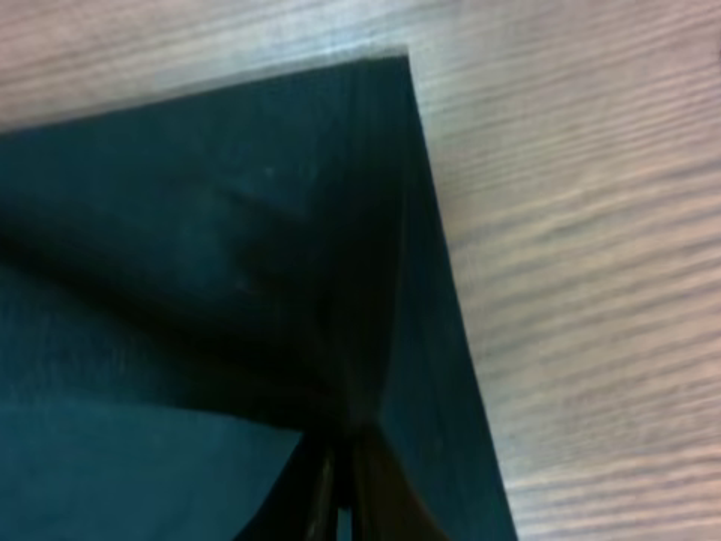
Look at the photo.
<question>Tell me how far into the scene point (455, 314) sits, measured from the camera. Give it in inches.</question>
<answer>7.8 inches</answer>
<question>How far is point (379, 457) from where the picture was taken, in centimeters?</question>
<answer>7.5 centimeters</answer>
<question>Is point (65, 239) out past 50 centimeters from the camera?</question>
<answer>no</answer>
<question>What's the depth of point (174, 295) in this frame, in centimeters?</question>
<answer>19.4 centimeters</answer>
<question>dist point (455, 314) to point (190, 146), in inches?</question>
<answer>4.8 inches</answer>
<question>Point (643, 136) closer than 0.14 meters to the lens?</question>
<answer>no</answer>
